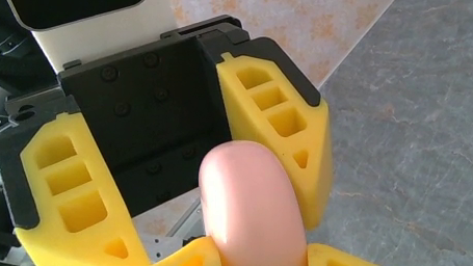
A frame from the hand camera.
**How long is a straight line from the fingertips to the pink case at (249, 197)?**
~0.019 metres

